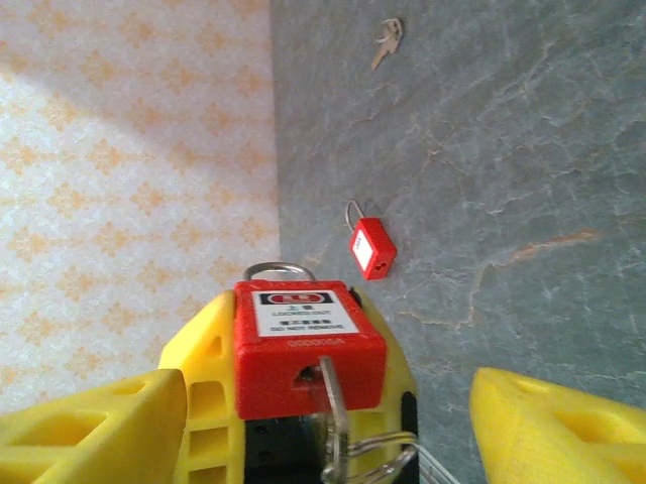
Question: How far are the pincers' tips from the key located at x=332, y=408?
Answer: 0.2 inches

